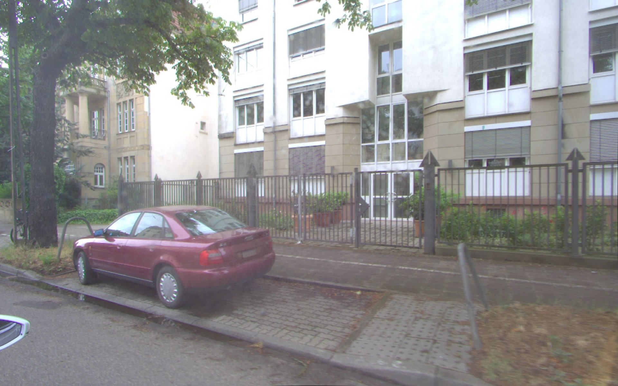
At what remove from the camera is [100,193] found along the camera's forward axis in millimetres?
24191

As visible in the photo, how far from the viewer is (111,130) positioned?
2477 cm

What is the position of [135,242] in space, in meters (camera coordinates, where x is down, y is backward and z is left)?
(0.67, -5.05, 2.78)

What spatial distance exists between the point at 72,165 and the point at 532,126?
2938cm

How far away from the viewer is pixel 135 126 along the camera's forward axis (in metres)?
26.2

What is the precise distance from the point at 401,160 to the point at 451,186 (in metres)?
2.47

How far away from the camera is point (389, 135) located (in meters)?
15.5

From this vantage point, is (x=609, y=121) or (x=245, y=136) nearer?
(x=609, y=121)

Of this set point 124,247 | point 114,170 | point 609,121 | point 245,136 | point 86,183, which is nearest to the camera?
point 124,247

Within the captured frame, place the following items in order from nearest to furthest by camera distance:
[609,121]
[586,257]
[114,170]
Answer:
[586,257], [609,121], [114,170]

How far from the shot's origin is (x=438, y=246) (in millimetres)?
8284

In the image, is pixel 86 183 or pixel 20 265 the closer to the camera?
pixel 20 265

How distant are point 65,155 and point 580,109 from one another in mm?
28363

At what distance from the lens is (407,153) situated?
550 inches

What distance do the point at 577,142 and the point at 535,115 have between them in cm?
151

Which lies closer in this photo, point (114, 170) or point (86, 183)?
point (86, 183)

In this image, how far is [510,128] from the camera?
11636 mm

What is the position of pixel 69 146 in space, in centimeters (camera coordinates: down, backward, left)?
(-375, -2371, 1801)

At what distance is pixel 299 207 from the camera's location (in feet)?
30.3

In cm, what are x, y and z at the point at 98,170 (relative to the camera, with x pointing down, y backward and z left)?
(-239, -2815, 1876)

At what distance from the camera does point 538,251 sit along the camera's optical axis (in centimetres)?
645

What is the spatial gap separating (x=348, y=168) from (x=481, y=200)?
572 cm

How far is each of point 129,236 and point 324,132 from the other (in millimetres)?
11690
